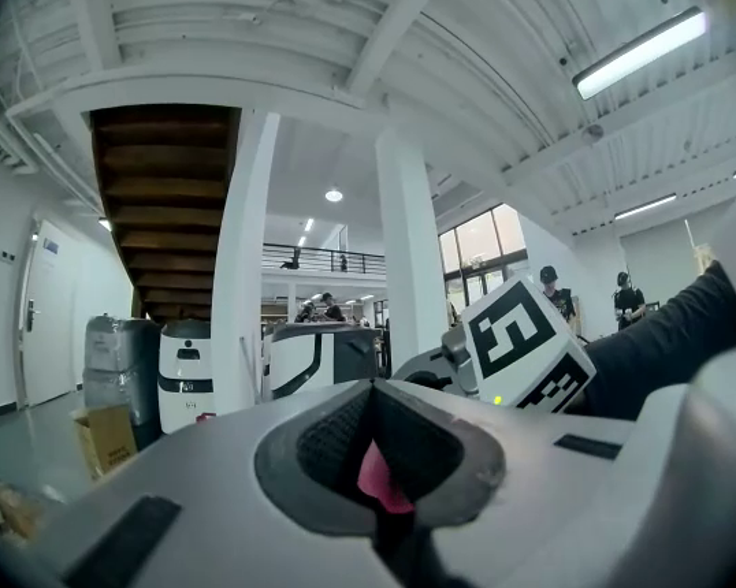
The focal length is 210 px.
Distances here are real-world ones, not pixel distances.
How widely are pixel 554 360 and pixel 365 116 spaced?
161.3 cm

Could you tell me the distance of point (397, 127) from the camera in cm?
112.9

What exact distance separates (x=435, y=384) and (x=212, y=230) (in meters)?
2.282

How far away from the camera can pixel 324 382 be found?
1189 mm

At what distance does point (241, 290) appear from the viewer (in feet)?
2.992

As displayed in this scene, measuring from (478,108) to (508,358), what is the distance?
6.744ft

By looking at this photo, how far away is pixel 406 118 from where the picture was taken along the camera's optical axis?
1.200 metres

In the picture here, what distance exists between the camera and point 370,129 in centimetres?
121.9

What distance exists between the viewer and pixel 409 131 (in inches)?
46.42

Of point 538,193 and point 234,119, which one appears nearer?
point 234,119

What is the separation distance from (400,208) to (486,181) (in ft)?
4.924

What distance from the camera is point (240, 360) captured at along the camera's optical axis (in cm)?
90.7

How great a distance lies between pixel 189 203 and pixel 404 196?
1.860 metres

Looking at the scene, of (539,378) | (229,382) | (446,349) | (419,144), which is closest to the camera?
(539,378)

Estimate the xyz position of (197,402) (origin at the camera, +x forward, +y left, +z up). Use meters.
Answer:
(1.139, 1.199, -0.792)

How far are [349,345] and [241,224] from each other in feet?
3.003

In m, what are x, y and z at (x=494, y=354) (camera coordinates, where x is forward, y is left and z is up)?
(0.115, -0.078, -0.039)

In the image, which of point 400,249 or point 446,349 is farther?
point 400,249

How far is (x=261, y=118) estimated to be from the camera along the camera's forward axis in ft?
3.127

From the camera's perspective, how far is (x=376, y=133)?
4.126 ft

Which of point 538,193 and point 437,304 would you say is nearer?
point 437,304

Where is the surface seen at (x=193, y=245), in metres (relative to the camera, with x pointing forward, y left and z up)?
(1.631, 1.708, 0.449)

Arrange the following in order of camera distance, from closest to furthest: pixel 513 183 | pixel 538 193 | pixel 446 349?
1. pixel 446 349
2. pixel 513 183
3. pixel 538 193
